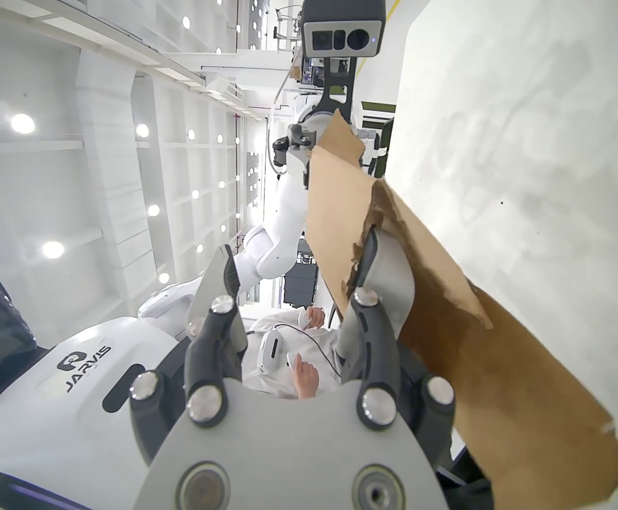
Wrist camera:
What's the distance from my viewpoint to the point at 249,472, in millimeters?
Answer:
It's about 46 millimeters away.
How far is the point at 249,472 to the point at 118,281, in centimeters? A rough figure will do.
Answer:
Estimated: 540 centimeters.
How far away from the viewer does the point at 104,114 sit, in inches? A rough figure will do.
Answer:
Approximately 138 inches.
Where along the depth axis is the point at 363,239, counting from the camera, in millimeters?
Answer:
I'd say 105 millimeters.
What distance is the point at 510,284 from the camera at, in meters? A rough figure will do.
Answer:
It's 0.23 meters away.
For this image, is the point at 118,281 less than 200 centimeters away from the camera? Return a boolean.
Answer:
false
